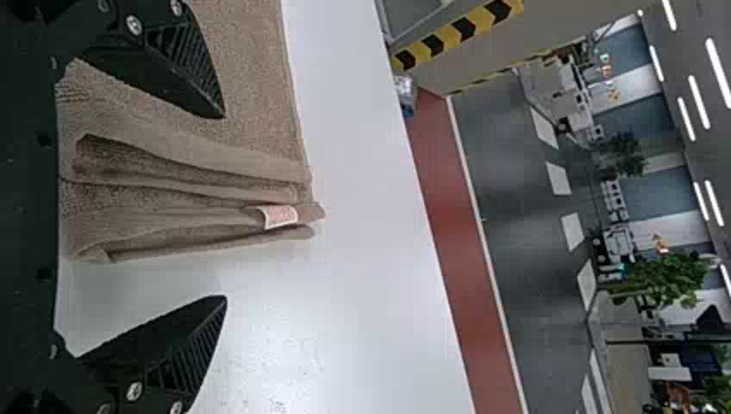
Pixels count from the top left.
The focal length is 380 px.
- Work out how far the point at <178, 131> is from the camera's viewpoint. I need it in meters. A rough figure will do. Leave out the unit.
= 0.2
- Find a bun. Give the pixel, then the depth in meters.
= No bun in this image.
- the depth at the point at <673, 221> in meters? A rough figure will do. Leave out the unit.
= 10.5
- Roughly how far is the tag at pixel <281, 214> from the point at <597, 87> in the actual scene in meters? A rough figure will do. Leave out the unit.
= 12.9
